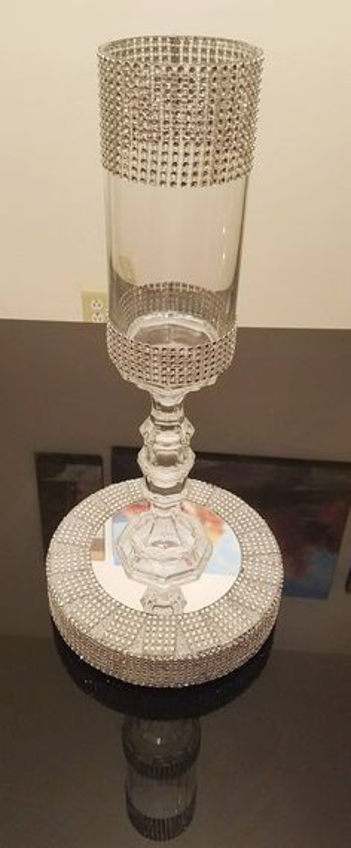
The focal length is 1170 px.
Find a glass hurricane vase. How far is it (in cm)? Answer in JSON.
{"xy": [174, 264], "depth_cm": 51.2}
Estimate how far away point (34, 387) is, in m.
0.675
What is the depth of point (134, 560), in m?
0.549
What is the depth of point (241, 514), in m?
0.581
